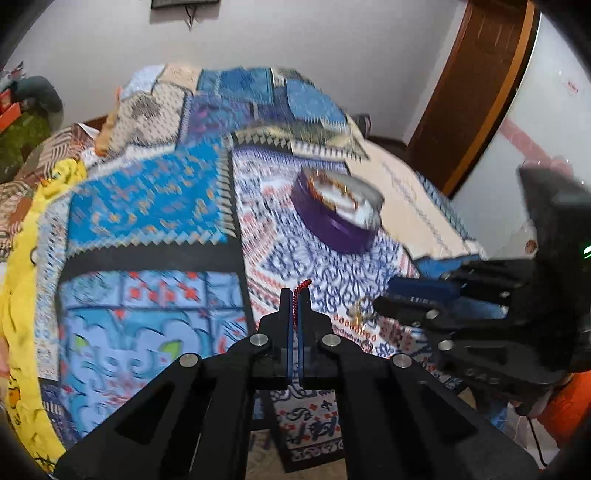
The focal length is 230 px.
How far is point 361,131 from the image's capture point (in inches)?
58.86

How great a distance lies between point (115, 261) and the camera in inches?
5.48

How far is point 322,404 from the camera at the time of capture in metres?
0.117

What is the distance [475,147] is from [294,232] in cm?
122.7

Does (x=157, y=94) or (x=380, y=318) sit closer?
(x=380, y=318)

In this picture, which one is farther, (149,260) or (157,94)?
(157,94)

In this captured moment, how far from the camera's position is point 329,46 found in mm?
1133

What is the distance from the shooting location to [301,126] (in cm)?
36.5

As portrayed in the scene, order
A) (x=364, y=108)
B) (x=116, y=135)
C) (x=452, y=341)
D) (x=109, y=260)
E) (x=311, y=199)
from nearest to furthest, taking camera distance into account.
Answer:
1. (x=452, y=341)
2. (x=109, y=260)
3. (x=311, y=199)
4. (x=116, y=135)
5. (x=364, y=108)

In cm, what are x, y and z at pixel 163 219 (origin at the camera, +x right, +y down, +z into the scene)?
(-12.7, -1.8, 19.1)

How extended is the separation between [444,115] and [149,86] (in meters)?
2.133

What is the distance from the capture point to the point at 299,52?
1136 millimetres

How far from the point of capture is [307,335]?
8.4cm

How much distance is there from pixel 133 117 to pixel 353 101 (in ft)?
5.500

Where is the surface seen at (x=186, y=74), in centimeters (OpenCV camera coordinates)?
(-36.3, -54.2, 54.3)

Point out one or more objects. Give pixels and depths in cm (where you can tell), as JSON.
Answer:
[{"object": "tin", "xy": [338, 214], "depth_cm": 19.0}, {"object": "red beaded strand", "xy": [296, 295]}]

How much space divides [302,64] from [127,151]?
1.378 meters

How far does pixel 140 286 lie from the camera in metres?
0.136
